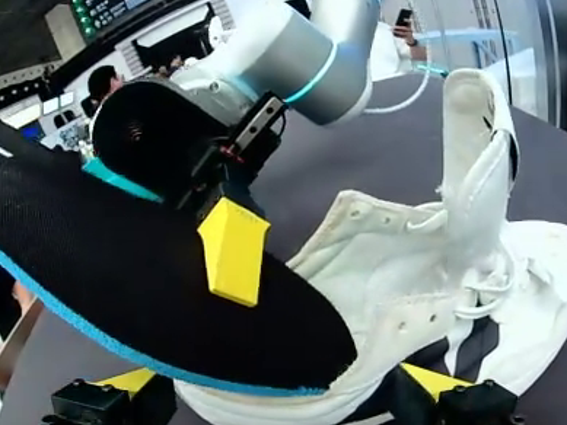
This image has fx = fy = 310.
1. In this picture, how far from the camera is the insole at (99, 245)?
~0.085 m
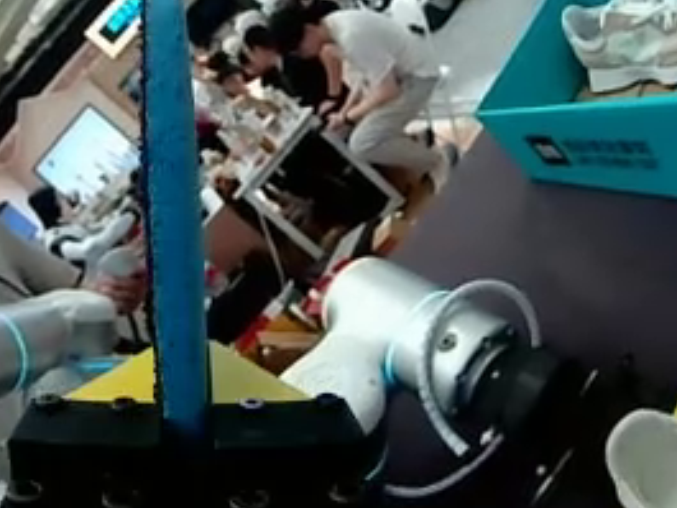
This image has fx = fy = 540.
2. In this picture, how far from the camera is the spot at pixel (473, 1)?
~4.024 m
